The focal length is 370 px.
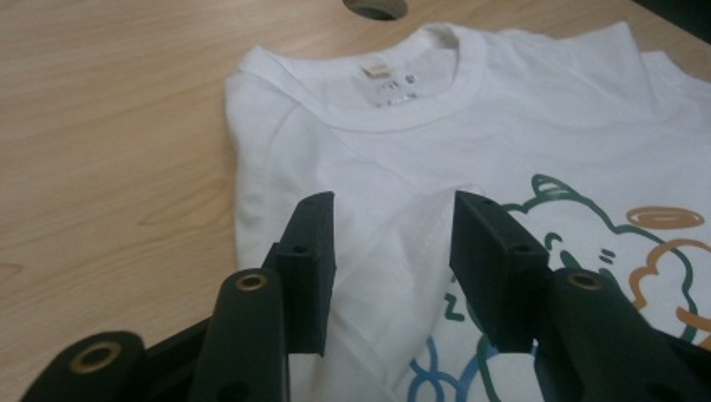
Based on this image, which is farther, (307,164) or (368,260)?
(307,164)

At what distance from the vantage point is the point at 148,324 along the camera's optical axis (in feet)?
0.398

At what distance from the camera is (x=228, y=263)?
0.450 feet

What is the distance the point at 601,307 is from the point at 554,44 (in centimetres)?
23.4

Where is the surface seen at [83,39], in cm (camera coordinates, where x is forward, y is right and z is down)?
(19.6, -14.8, -8.8)

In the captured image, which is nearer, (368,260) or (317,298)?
(317,298)

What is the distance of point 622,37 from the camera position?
0.247 meters

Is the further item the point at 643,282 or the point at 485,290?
the point at 643,282

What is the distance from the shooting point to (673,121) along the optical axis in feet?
0.746

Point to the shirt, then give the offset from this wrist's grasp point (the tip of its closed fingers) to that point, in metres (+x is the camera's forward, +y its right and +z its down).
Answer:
(420, 141), offset (0.075, 0.024, -0.038)

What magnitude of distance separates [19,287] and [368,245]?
11.9 centimetres

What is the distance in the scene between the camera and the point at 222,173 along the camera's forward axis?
0.160 meters

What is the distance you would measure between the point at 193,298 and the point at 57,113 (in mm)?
115

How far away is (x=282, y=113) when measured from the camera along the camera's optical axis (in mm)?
167

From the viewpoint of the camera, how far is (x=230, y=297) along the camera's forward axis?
0.210 ft

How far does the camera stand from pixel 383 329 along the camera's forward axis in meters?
0.099

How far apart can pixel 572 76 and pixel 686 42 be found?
6.91 inches

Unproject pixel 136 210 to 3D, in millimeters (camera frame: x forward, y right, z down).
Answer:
(144, -87, 4)
